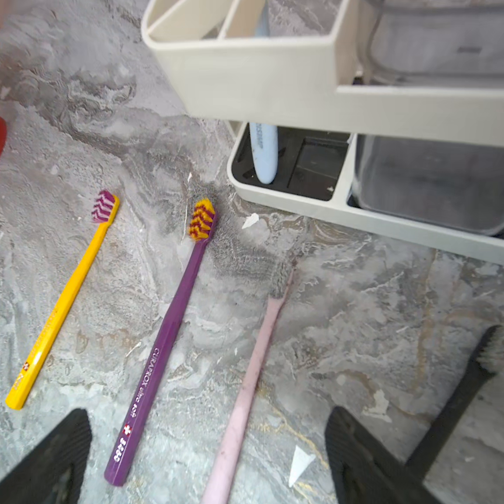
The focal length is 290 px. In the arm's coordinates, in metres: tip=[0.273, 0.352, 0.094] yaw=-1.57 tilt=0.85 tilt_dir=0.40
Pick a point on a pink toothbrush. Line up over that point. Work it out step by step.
Pink toothbrush: at (255, 359)
Spot straight below the gripper: (269, 397)
Offset right in the picture ≈ -0.006 m
Offset up in the picture ≈ 0.020 m
Picture right, in the arm's axes = (cos(yaw), sin(yaw)) = (cos(-1.57), sin(-1.57)) = (0.001, -1.000)
Picture up, in the arm's axes = (-sin(yaw), cos(yaw)) = (1.000, 0.001)
Move = offset right × picture right + offset up × picture up = -0.006 × (0.001, -1.000) + 0.020 × (1.000, 0.001) = (0.020, 0.006) m
New position = tip + move = (0.273, 0.352) + (0.020, 0.006) = (0.293, 0.358) m
Distance to move = √(0.020² + 0.006²) = 0.021 m
Lined up already (within 0.02 m)? 0.021 ≥ 0.02, so no
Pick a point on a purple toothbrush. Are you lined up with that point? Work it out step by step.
Purple toothbrush: at (166, 336)
Spot straight below the gripper: (269, 397)
Offset right in the picture ≈ -0.065 m
Offset up in the picture ≈ 0.032 m
Picture right, in the arm's axes = (cos(yaw), sin(yaw)) = (cos(-1.57), sin(-1.57)) = (0.001, -1.000)
Picture up, in the arm's axes = (-sin(yaw), cos(yaw)) = (1.000, 0.001)
Move = offset right × picture right + offset up × picture up = -0.065 × (0.001, -1.000) + 0.032 × (1.000, 0.001) = (0.032, 0.065) m
New position = tip + move = (0.273, 0.352) + (0.032, 0.065) = (0.305, 0.417) m
Distance to move = √(0.032² + 0.065²) = 0.072 m
Lined up (within 0.02 m)? 0.072 ≥ 0.02, so no
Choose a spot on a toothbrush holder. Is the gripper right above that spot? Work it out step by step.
Toothbrush holder: at (261, 68)
Spot straight below the gripper: (269, 397)
Offset right in the picture ≈ 0.027 m (measured in the arm's xy plane; from this camera angle, the point appears left of the landing spot)
Offset up in the picture ≈ 0.101 m
Picture right, in the arm's axes = (cos(yaw), sin(yaw)) = (cos(-1.57), sin(-1.57)) = (0.001, -1.000)
Picture up, in the arm's axes = (-sin(yaw), cos(yaw)) = (1.000, 0.001)
Move = offset right × picture right + offset up × picture up = 0.027 × (0.001, -1.000) + 0.101 × (1.000, 0.001) = (0.101, -0.027) m
New position = tip + move = (0.273, 0.352) + (0.101, -0.027) = (0.374, 0.325) m
Distance to move = √(0.101² + (-0.027)²) = 0.105 m
Lined up (within 0.02 m)? 0.105 ≥ 0.02, so no
